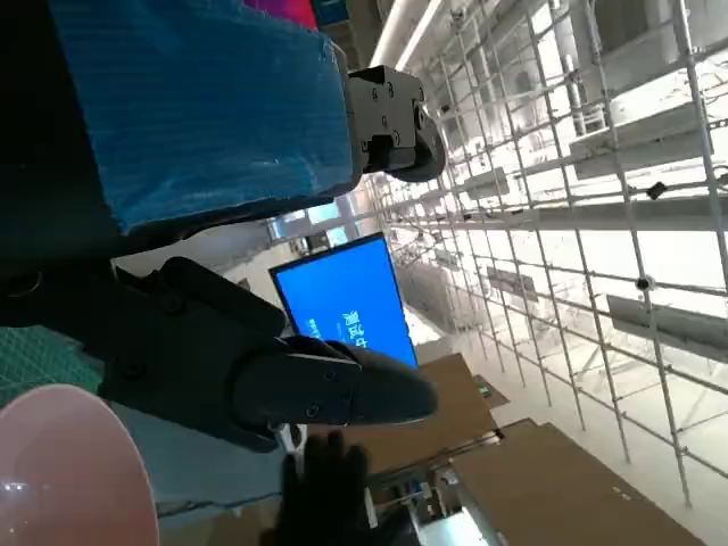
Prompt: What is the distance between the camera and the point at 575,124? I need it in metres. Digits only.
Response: 3.50

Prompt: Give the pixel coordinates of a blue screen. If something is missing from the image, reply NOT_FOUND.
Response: 342,298

